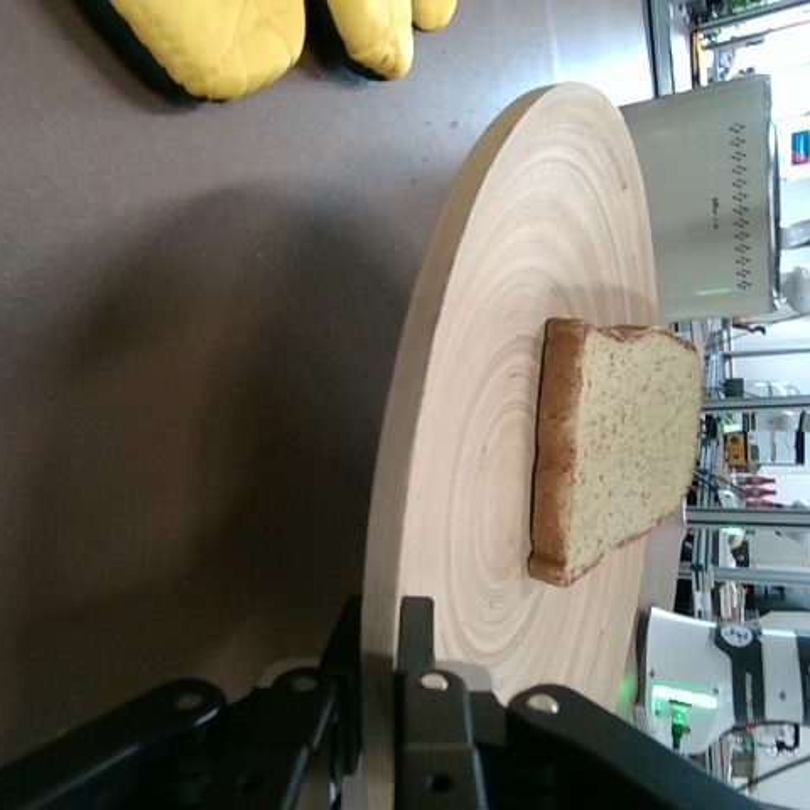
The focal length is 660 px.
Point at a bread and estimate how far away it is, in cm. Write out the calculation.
Location: (621, 388)
Endpoints: (607, 553), (626, 327)
Size in pixels = sqrt((626 - 607)**2 + (553 - 327)**2) = 227 px
True size ~ 10.4 cm
Depth = focal length * true size / size in pixels = 660 * 10.4 / 227 = 30.2 cm
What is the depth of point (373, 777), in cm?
13.1
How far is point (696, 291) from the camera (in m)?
0.73
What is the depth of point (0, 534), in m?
0.14
